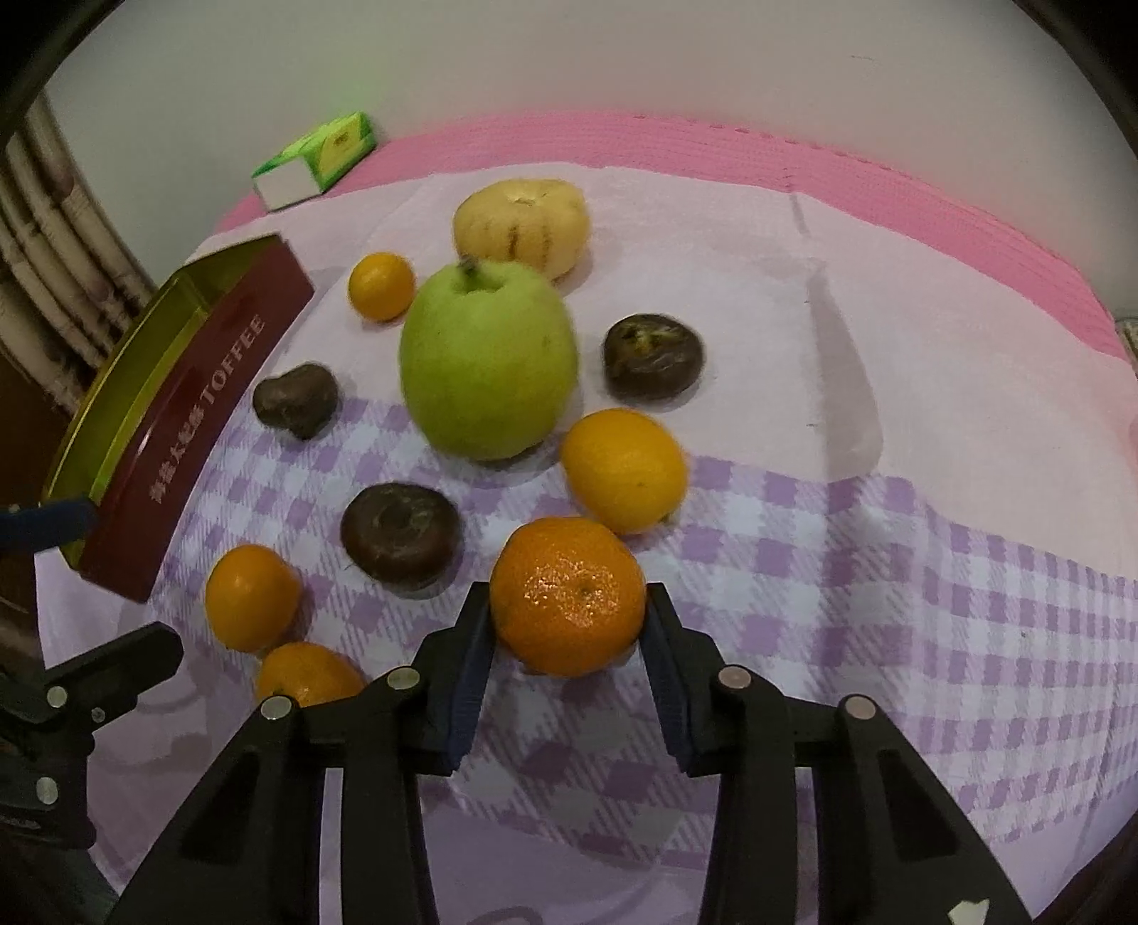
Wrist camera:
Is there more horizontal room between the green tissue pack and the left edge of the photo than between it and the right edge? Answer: no
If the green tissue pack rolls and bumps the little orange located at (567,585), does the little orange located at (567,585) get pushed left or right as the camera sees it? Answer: right
